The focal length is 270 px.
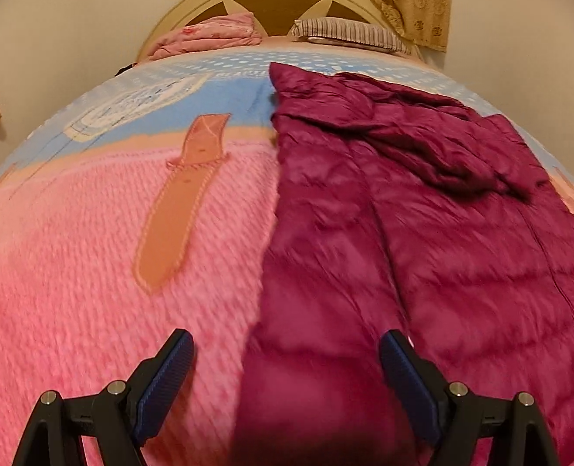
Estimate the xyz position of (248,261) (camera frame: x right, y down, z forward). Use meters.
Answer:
(-0.021, 0.016, 0.149)

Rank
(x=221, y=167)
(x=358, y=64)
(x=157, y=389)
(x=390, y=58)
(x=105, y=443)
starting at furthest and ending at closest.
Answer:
(x=390, y=58), (x=358, y=64), (x=221, y=167), (x=157, y=389), (x=105, y=443)

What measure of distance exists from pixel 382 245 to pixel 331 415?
0.316 feet

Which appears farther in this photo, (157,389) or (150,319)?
(150,319)

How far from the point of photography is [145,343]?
0.359 feet

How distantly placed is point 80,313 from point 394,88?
452 millimetres

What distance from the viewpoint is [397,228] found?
0.151 metres

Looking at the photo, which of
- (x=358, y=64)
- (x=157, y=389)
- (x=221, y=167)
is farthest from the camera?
(x=358, y=64)

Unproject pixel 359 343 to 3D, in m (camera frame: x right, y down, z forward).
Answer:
(0.031, 0.046, 0.103)

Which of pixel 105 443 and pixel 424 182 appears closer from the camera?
pixel 105 443

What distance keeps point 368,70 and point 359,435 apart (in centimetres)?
78.7

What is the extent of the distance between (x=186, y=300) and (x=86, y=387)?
7.3 cm

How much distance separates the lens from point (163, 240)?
16.2cm

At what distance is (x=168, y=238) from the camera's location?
164mm

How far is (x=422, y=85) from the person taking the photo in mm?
596

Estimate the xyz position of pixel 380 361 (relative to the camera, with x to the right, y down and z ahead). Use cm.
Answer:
(3.9, 5.2, 9.5)

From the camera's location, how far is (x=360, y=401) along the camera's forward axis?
0.082 meters

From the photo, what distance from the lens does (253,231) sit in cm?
16.8

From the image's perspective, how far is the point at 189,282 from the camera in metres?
0.137

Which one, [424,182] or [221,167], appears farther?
[221,167]

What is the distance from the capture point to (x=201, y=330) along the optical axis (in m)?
0.116

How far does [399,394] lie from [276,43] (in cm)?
143.2

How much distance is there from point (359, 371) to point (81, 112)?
0.736 m
